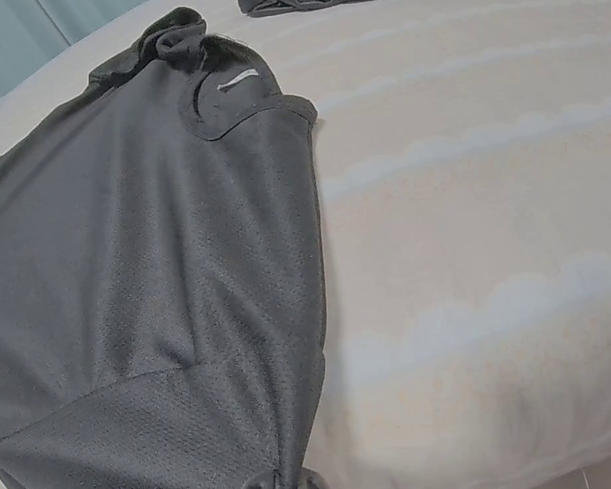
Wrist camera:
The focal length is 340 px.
Can you tell how much farther the camera is from the spot at column 193, row 177 than from the spot at column 252, row 376? [meters] Format: JSON Answer: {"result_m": 0.071}
